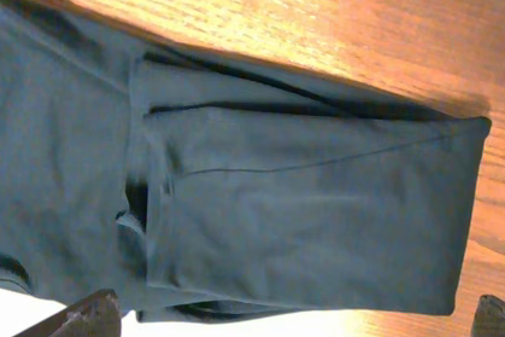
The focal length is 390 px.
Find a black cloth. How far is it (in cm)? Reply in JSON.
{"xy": [236, 189], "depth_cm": 27.2}
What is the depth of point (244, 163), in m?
0.27
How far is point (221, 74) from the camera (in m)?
0.26
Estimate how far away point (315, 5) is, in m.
0.27
